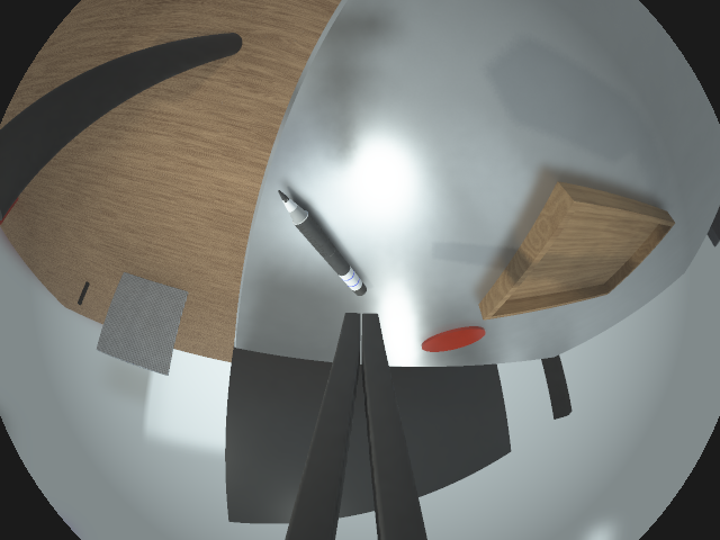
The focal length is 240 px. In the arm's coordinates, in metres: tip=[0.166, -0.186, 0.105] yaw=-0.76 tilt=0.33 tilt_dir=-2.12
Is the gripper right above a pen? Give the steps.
Pen: pixel (323, 244)
Spot straight below the gripper: (355, 219)
Gap right in the image ≈ -0.019 m
Gap up in the image ≈ -0.009 m
Image right, in the arm's axes = (cos(yaw), sin(yaw)) = (cos(-0.76), sin(-0.76)) = (0.725, -0.689)
Image up, in the arm's axes = (-sin(yaw), cos(yaw)) = (0.689, 0.725)
Move = gap right × image right + gap up × image up = -0.019 × (0.725, -0.689) + (-0.009) × (0.689, 0.725) = (-0.020, 0.007) m
New position = tip + move = (0.166, -0.186) + (-0.020, 0.007) = (0.146, -0.179) m
Length of the move = √((-0.020)² + 0.007²) = 0.021 m
Lined up (within 0.02 m)? 0.021 ≥ 0.02, so no
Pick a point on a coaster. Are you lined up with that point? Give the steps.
Coaster: pixel (453, 339)
Spot straight below the gripper: (355, 219)
Gap right in the image ≈ 0.136 m
Gap up in the image ≈ -0.223 m
Image right, in the arm's axes = (cos(yaw), sin(yaw)) = (cos(-0.76), sin(-0.76)) = (0.725, -0.689)
Image up, in the arm's axes = (-sin(yaw), cos(yaw)) = (0.689, 0.725)
Move = gap right × image right + gap up × image up = 0.136 × (0.725, -0.689) + (-0.223) × (0.689, 0.725) = (-0.055, -0.255) m
New position = tip + move = (0.166, -0.186) + (-0.055, -0.255) = (0.111, -0.441) m
Length of the move = √((-0.055)² + (-0.255)²) = 0.261 m
Lined up (within 0.02 m)? 0.261 ≥ 0.02, so no
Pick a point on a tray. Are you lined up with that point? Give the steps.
Tray: pixel (577, 251)
Spot straight below the gripper: (355, 219)
Gap right in the image ≈ 0.205 m
Gap up in the image ≈ -0.029 m
Image right, in the arm's axes = (cos(yaw), sin(yaw)) = (cos(-0.76), sin(-0.76)) = (0.725, -0.689)
Image up, in the arm's axes = (-sin(yaw), cos(yaw)) = (0.689, 0.725)
Move = gap right × image right + gap up × image up = 0.205 × (0.725, -0.689) + (-0.029) × (0.689, 0.725) = (0.129, -0.162) m
New position = tip + move = (0.166, -0.186) + (0.129, -0.162) = (0.295, -0.348) m
Length of the move = √(0.129² + (-0.162)²) = 0.207 m
Lined up (within 0.02 m)? 0.207 ≥ 0.02, so no
